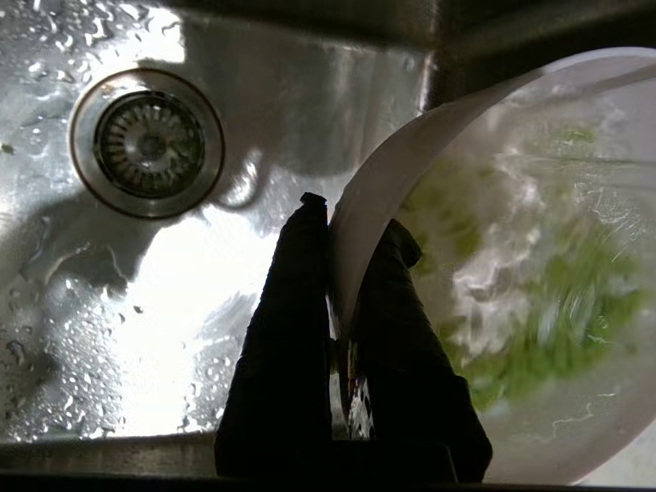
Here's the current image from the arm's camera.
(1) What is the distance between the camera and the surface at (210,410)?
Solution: 42.6 centimetres
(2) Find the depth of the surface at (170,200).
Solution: 36.5 centimetres
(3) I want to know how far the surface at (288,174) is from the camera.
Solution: 39.3 centimetres
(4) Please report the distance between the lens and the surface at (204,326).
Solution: 40.3 centimetres
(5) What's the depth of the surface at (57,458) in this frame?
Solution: 37.9 centimetres
